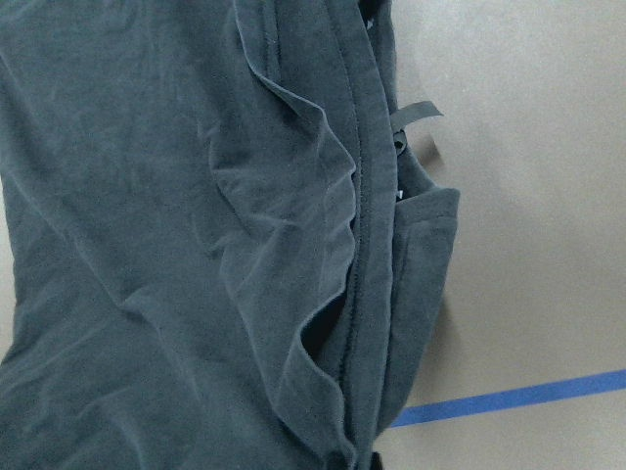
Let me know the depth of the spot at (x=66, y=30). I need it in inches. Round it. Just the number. 15
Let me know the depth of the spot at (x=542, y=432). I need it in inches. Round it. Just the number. 10
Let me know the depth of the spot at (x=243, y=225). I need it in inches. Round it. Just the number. 12
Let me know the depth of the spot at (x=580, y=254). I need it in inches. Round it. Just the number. 10
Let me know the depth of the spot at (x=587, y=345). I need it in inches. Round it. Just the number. 10
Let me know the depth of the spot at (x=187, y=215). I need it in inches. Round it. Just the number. 13
